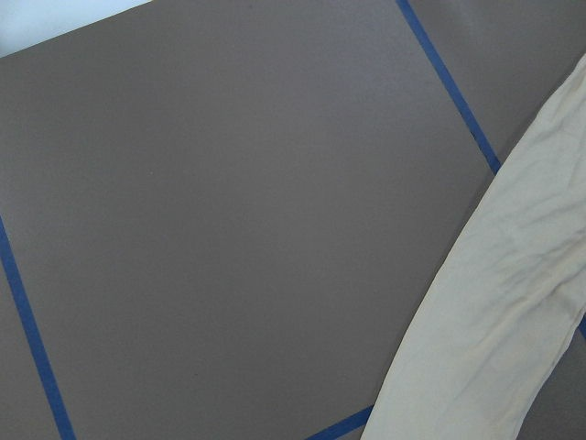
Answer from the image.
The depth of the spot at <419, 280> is 34.6 cm.
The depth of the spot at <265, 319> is 33.6 cm.
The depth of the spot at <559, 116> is 37.5 cm.
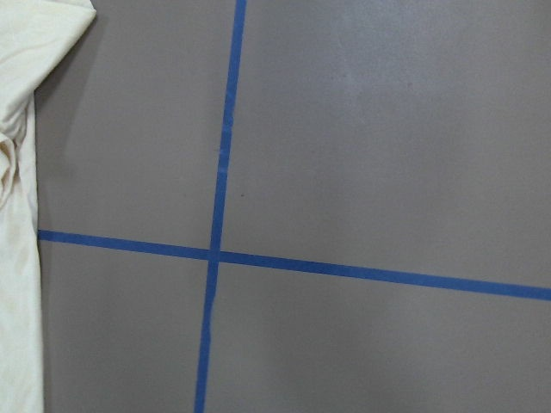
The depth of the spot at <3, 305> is 39.0 cm.
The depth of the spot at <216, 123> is 36.5 cm.
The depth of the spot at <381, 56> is 34.5 cm.
